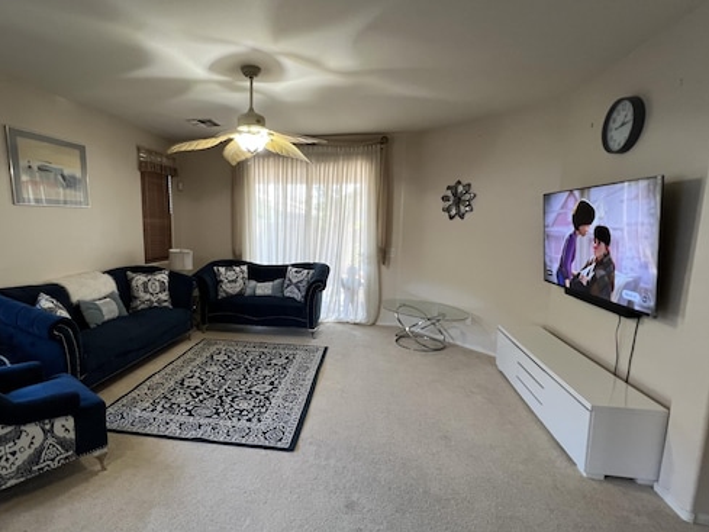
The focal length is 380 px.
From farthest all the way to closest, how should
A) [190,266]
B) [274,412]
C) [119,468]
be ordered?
[190,266] → [274,412] → [119,468]

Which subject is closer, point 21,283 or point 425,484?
point 425,484

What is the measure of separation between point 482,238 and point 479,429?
2.23 m

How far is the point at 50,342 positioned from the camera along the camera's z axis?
2.32 m

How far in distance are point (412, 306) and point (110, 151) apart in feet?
12.5

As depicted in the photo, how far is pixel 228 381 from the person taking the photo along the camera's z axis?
10.1ft

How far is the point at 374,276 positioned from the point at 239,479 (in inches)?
134

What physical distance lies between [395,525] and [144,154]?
4.69 metres

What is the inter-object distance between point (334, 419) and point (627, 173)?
99.2 inches

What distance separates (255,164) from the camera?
5.14 m

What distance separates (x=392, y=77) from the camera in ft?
9.92

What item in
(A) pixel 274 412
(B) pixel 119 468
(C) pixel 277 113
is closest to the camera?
(B) pixel 119 468

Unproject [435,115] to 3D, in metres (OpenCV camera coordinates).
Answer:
(0.81, -1.57, 4.14)

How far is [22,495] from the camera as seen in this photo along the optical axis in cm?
170

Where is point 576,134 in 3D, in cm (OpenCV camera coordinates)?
(175, -106, 332)

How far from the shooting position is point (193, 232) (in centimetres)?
542

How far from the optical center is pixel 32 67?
2589mm

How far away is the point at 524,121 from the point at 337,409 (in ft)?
10.5

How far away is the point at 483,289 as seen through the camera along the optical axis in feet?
14.1

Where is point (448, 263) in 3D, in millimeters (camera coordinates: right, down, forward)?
(1080, -23, 4672)

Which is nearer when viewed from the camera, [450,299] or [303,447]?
[303,447]

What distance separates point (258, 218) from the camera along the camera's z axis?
5.24 m
